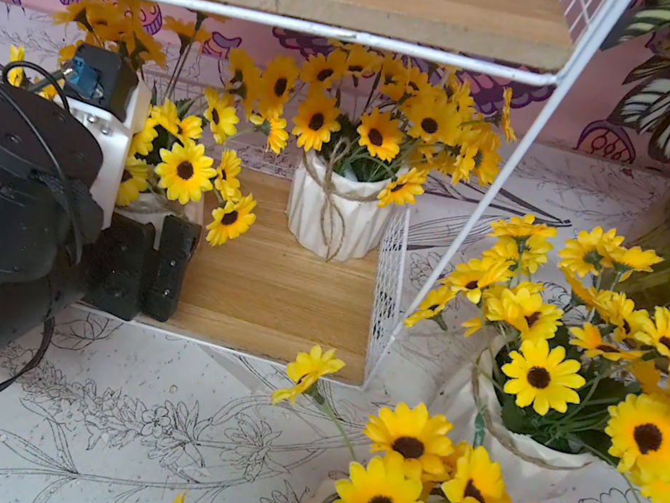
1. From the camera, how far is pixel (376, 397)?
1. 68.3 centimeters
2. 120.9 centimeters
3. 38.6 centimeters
3
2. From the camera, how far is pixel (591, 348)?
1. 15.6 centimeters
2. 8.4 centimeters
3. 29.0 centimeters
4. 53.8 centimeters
3
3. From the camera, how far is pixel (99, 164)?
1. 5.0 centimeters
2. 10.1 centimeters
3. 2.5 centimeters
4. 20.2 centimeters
4
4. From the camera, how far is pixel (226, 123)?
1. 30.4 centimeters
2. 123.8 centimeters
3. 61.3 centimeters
1
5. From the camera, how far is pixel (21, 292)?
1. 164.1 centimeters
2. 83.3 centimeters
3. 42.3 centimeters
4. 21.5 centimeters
4
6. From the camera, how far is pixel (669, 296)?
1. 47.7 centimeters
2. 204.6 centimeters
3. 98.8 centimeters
1
